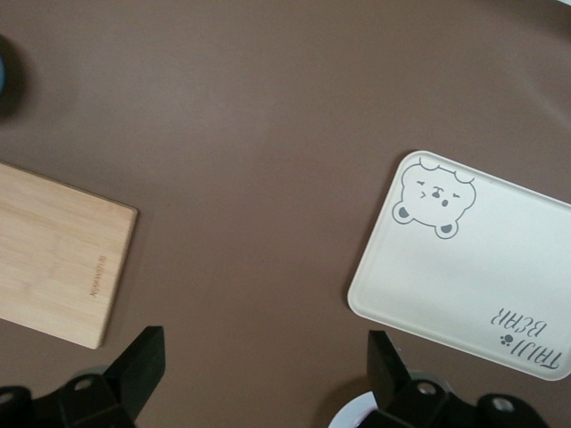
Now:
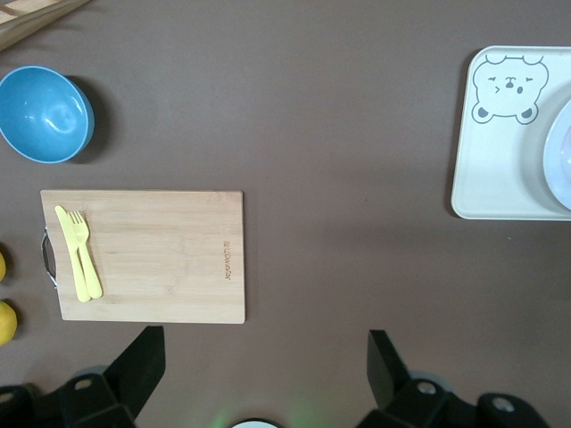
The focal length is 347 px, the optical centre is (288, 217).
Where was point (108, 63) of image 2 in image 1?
[40, 35]
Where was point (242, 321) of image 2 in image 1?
[94, 346]
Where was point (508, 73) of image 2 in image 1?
[437, 183]
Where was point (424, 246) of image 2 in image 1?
[309, 329]
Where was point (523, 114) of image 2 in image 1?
[442, 228]
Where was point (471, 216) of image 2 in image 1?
[364, 313]
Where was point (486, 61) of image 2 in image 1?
[419, 163]
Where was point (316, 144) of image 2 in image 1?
[227, 187]
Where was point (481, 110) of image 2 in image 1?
[402, 209]
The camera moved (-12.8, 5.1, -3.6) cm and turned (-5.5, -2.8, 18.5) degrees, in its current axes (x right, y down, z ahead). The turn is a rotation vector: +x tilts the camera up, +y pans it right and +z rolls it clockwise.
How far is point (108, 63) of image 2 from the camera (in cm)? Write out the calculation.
In image 1: (40, 35)
Lens distortion: small
Corrected for the turn = (40, 35) rotated by (5.5, 2.8, -18.5) degrees = (5, 87)
Disparity in x = 5 - 108 = -103 px
Pixels from centre = 5 - 288 = -283 px
Depth = (focal length · move right - pixels from centre · move ahead) / disparity = (347 · (-12.8) - (-283) · (-3.6)) / (-103) = (-4441.6 - 1018.8) / (-103) = -5460.4 / (-103) = 53.0 cm
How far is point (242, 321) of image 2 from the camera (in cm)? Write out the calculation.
In image 1: (94, 346)
Lens distortion: small
Corrected for the turn = (94, 346) rotated by (5.5, 2.8, -18.5) degrees = (164, 356)
Disparity in x = 164 - 242 = -78 px
Pixels from centre = 164 - 288 = -124 px
Depth = (focal length · move right - pixels from centre · move ahead) / disparity = (347 · (-12.8) - (-124) · (-3.6)) / (-78) = (-4441.6 - 446.4) / (-78) = -4888 / (-78) = 62.7 cm
